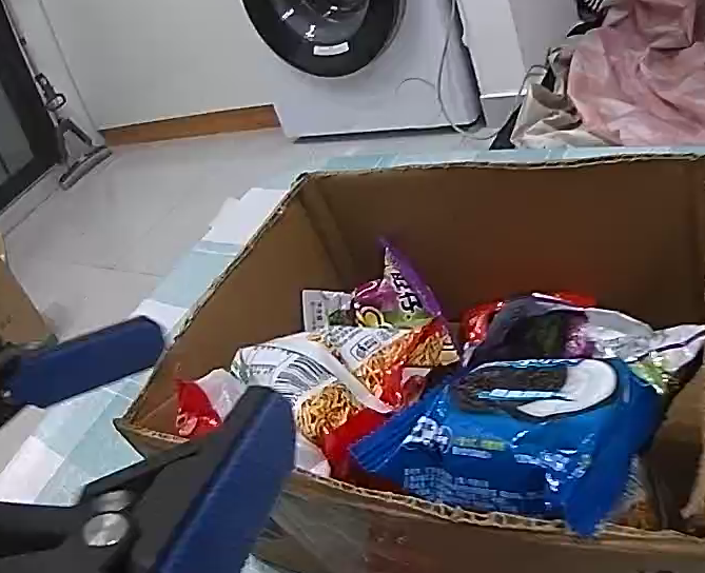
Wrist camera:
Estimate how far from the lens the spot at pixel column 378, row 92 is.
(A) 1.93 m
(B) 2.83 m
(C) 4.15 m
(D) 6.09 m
A
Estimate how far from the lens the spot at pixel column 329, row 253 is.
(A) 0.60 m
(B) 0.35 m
B
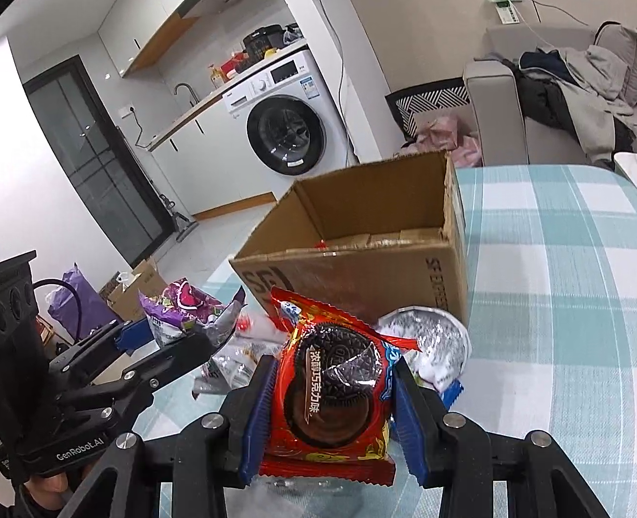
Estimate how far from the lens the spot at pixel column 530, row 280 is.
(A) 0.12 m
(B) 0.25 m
B
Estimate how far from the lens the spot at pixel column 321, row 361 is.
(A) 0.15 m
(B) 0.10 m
B
